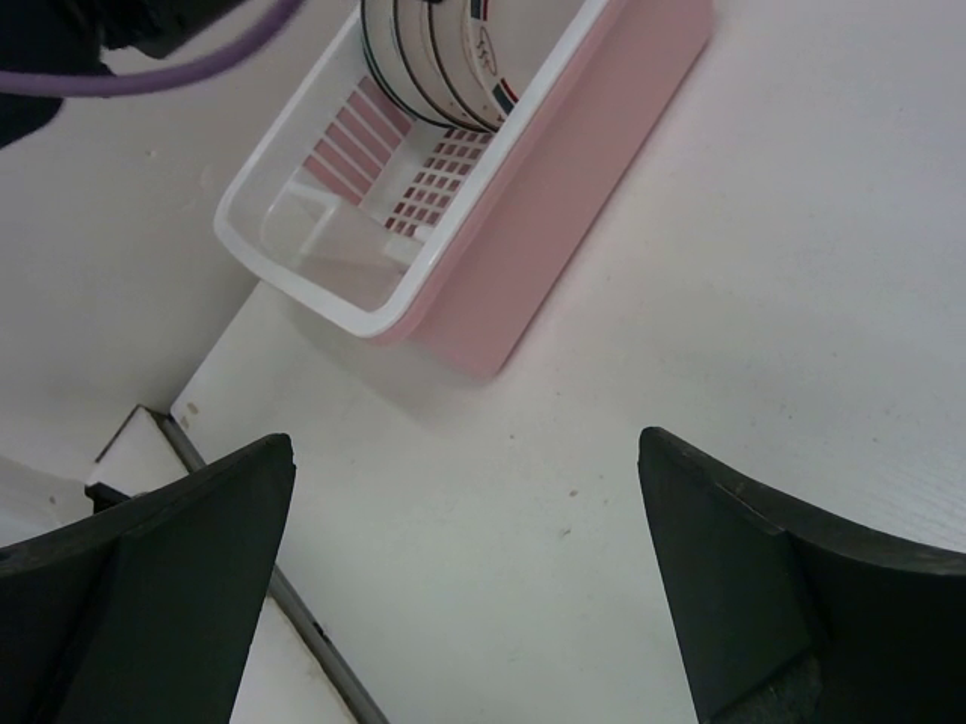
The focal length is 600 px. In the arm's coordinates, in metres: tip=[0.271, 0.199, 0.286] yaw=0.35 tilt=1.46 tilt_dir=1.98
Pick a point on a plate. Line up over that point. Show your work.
Plate: pixel (515, 33)
Where the gripper would land: (707, 610)
Gap right in the picture ~ -0.029 m
Gap up in the picture ~ 0.397 m
Picture right, in the arm's axes = (cos(yaw), sin(yaw)) = (cos(0.35), sin(0.35)) = (0.939, 0.343)
Picture up, in the arm's axes = (-sin(yaw), cos(yaw)) = (-0.343, 0.939)
Move = gap right * picture right + gap up * picture up = -0.029 * (0.939, 0.343) + 0.397 * (-0.343, 0.939) = (-0.163, 0.363) m
Target = tip + move = (0.271, 0.199) + (-0.163, 0.363) = (0.108, 0.562) m
Length of the move = sqrt((-0.163)**2 + 0.363**2) = 0.398 m
Lined up to begin with (within 0.02 m)? 0.398 >= 0.02, so no
